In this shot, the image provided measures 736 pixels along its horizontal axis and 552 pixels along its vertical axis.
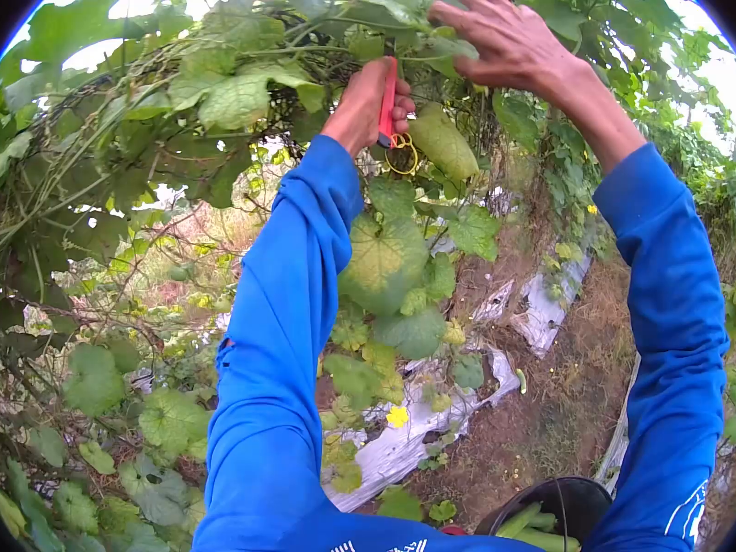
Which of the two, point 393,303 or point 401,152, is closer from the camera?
point 393,303

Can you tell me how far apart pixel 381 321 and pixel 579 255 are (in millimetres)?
2215

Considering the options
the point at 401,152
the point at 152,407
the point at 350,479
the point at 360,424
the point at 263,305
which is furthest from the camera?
the point at 350,479

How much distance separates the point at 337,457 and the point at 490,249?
3.235 ft

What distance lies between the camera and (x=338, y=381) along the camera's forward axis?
0.494 m

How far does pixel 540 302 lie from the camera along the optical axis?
1.953 meters

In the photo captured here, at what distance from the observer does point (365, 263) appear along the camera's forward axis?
424 mm

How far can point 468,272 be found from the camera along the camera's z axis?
91.0 centimetres

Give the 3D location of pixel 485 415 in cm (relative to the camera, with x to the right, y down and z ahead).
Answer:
(70.2, 82.4, 142.3)

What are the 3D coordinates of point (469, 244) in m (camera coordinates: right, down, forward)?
(0.204, -0.065, 0.543)

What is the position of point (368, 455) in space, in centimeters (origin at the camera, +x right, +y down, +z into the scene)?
(0.2, 88.9, 120.0)

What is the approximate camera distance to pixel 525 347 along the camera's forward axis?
1749 millimetres

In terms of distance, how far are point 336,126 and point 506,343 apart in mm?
1955

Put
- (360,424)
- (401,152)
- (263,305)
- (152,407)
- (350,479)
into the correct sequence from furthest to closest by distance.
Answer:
(350,479)
(360,424)
(401,152)
(152,407)
(263,305)

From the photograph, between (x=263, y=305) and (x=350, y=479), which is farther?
(x=350, y=479)

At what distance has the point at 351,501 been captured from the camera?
3.293 ft

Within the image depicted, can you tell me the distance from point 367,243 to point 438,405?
1192mm

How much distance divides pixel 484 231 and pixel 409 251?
0.233 m

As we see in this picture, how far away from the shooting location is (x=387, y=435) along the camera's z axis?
1.271 metres

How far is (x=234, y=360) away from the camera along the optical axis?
20.1 centimetres

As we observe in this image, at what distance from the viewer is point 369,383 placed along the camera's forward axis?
48.7cm

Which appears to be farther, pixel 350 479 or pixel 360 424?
pixel 350 479

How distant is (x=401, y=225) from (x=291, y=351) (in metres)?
0.293
